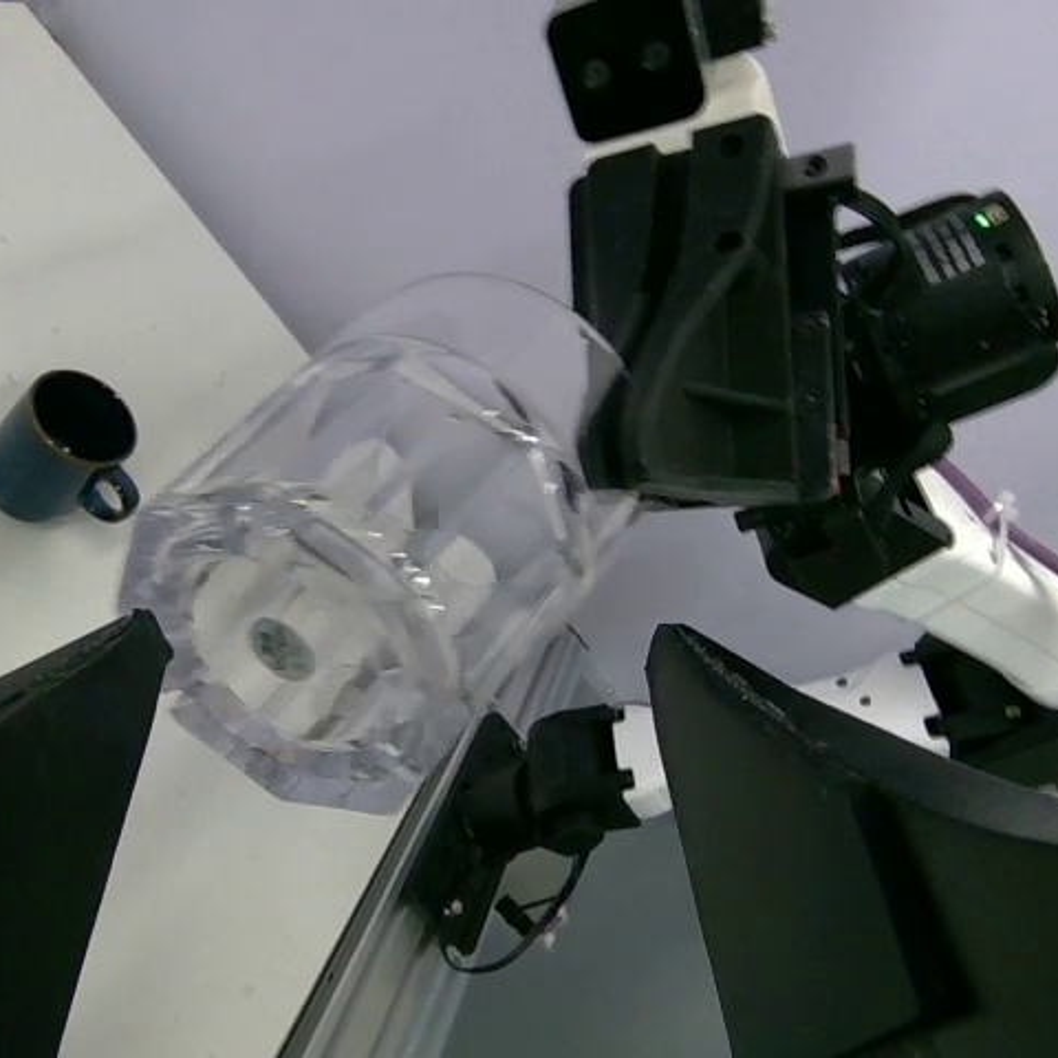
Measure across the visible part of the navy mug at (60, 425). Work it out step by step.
Real size ≈ 8.2 cm
Opposite edges: (60, 371), (60, 514)
Apparent size = 514 - 371 = 143 px
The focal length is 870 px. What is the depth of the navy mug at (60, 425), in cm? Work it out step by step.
Depth = focal length × real size / apparent size = 870 × 8.2 / 143 = 49.9 cm
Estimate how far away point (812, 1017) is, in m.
0.085
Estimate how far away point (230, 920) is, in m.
0.490
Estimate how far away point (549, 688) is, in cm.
83.0
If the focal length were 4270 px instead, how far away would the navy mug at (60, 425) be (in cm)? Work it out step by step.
Depth = focal length × real size / apparent size = 4270 × 8.2 / 143 = 244.9 cm
